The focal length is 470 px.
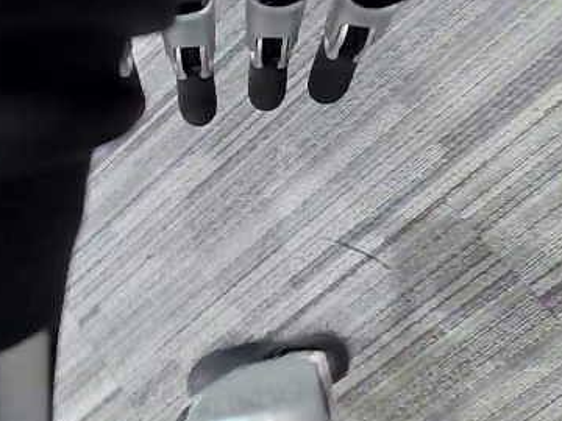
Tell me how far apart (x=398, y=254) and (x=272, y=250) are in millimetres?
140

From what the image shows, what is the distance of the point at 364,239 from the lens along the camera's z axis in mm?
550

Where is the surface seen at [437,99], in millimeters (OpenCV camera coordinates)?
(170, -124, 546)

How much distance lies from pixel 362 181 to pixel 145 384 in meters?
0.364

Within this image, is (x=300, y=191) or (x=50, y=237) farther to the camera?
(x=300, y=191)

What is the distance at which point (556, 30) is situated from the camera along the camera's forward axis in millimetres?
530

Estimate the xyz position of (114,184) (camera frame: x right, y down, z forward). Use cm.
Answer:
(-22.1, -3.5, 60.7)

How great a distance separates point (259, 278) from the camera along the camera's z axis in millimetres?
567

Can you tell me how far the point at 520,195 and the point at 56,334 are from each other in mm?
541

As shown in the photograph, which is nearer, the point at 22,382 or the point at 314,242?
the point at 22,382

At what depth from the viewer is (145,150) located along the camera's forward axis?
0.602 m

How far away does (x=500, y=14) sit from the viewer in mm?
540

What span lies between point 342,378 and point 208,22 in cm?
47.9

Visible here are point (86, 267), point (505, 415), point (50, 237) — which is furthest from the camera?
point (86, 267)

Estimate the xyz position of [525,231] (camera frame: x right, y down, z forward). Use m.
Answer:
(0.247, 0.020, 0.525)

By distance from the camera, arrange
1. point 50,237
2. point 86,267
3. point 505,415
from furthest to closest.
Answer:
point 86,267
point 505,415
point 50,237

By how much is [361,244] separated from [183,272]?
217mm

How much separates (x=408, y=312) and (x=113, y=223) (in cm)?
37.5

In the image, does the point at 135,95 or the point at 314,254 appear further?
the point at 314,254

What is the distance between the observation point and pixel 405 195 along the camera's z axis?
0.545m

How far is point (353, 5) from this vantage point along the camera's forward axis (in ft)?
0.436

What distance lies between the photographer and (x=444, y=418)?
527 mm

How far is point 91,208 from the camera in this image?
2.003ft
